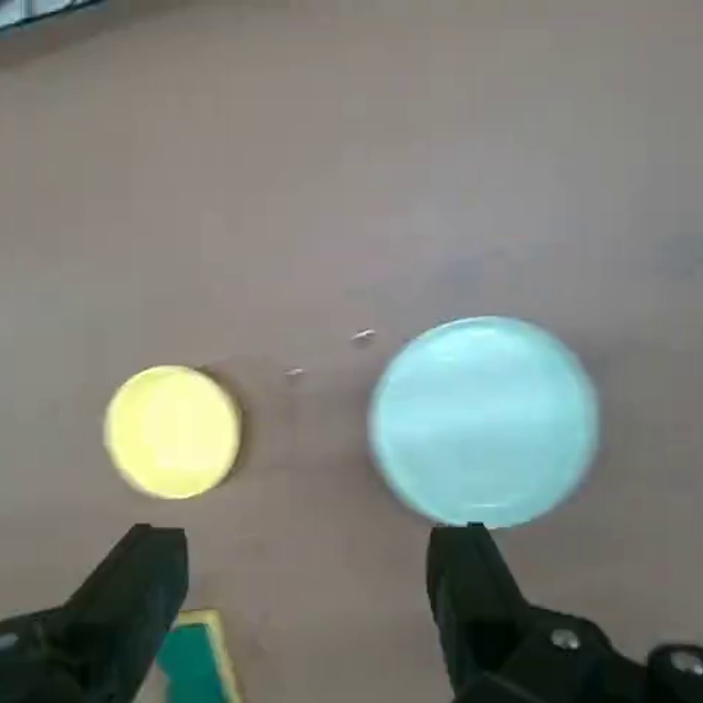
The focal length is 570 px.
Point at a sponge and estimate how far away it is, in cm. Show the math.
Location: (199, 661)
Edge pixels: (161, 669), (228, 653)
Apparent size = sqrt((228 - 161)**2 + (669 - 653)**2) = 69 px
Physical size ~ 6.8 cm
Distance from the camera = focal length * physical size / apparent size = 570 * 6.8 / 69 = 56.2 cm
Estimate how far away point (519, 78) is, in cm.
46.5
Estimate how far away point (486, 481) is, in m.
0.500
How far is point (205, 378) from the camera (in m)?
0.497
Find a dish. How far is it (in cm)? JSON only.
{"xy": [175, 431], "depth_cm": 53.6}
